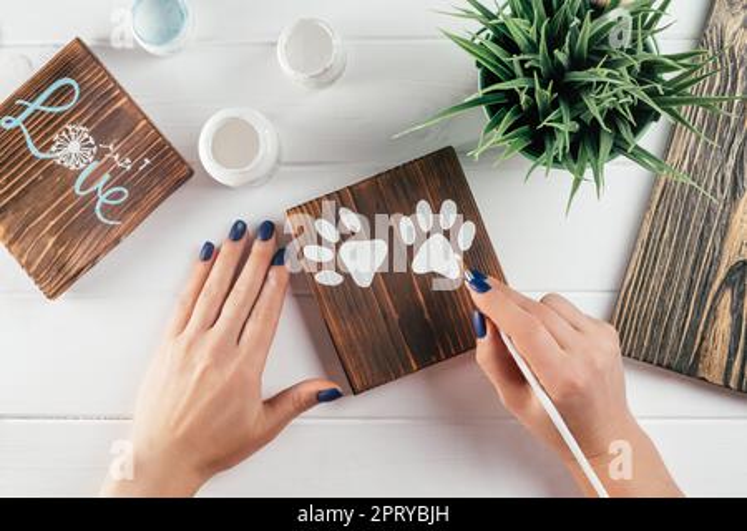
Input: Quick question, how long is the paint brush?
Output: I'd say 161 millimetres.
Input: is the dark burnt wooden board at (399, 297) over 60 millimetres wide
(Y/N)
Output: Y
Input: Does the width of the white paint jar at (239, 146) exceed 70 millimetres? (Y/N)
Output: N
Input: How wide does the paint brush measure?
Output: 6 millimetres
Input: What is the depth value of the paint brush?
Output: About 634 millimetres.
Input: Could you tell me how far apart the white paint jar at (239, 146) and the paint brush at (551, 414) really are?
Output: Estimated: 260 millimetres.
